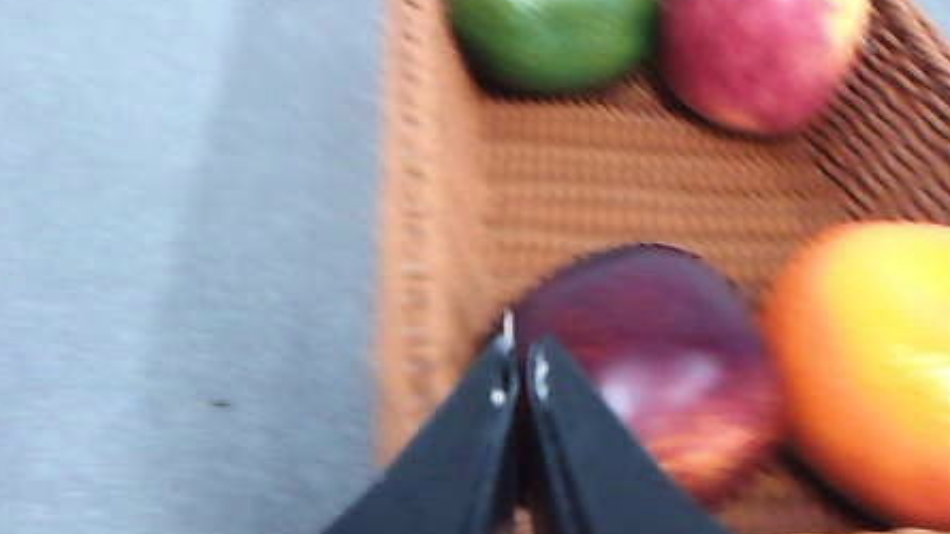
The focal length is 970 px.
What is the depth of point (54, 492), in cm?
22.8
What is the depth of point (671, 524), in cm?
8.2
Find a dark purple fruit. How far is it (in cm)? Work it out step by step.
Position in the image: (658, 364)
Edge pixels: (573, 263), (771, 445)
Apparent size = √((771 − 573)² + (445 − 263)²) = 269 px
Actual size ≈ 5.7 cm
Depth = focal length × actual size ÷ apparent size = 970 × 5.7 ÷ 269 = 20.6 cm
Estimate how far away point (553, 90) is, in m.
0.36
